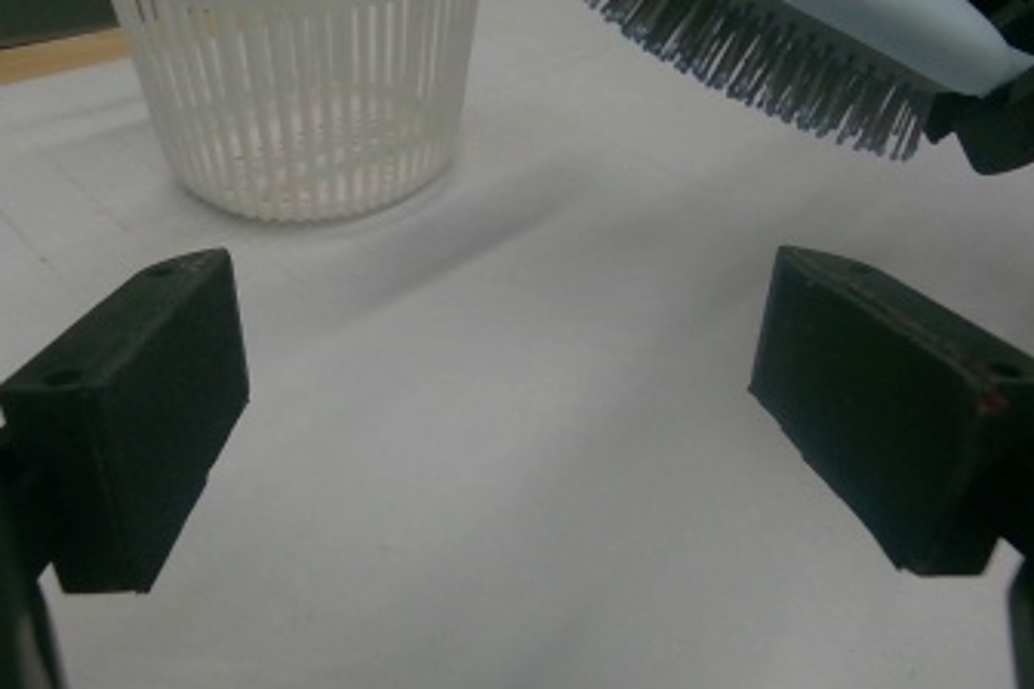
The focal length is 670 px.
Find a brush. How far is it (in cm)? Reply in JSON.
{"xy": [832, 41], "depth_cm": 16.7}
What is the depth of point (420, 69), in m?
0.240
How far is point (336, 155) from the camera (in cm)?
24.4
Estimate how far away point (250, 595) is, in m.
0.154
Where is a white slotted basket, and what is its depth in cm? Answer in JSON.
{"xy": [303, 53], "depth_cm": 21.3}
